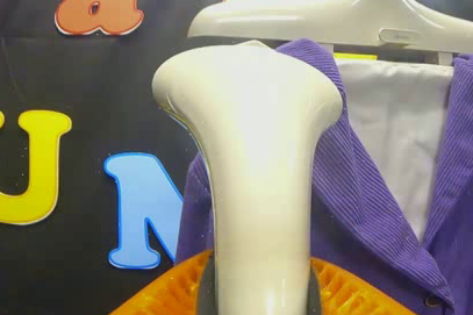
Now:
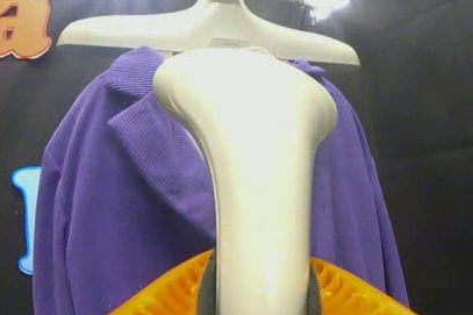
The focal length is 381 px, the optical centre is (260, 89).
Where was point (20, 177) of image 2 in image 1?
[113, 164]
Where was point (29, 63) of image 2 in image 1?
[119, 39]
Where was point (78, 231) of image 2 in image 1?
hidden
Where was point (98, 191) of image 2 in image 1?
hidden
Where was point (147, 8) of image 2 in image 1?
out of view
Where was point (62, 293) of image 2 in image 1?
out of view
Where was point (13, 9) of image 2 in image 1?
out of view
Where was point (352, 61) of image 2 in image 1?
out of view
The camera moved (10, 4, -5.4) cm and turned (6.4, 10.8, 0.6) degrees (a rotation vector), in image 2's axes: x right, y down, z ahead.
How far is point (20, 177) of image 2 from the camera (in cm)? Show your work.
Same point in image 1: (113, 164)
Lens distortion: too large to triangulate
Depth by eye ~ 72.4 cm
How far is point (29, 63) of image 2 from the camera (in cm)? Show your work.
Same point in image 1: (119, 39)
Lens distortion: too large to triangulate
Depth by eye ~ 84.8 cm
